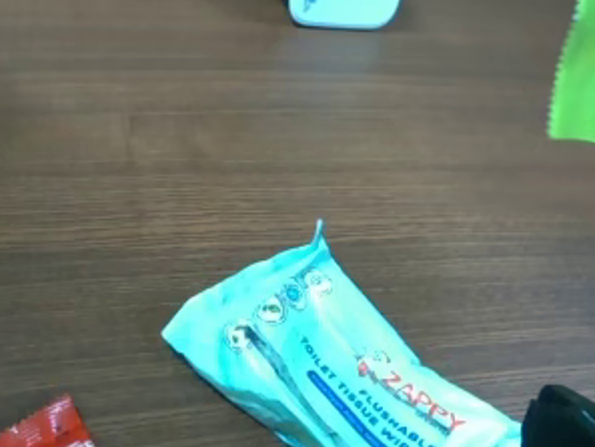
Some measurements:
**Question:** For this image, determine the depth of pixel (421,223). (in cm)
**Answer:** 36.7 centimeters

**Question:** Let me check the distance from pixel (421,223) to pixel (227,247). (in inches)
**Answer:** 4.4 inches

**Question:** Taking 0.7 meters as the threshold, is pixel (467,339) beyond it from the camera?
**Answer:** no

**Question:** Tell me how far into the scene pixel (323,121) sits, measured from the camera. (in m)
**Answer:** 0.412 meters

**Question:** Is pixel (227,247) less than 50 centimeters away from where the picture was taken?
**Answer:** yes

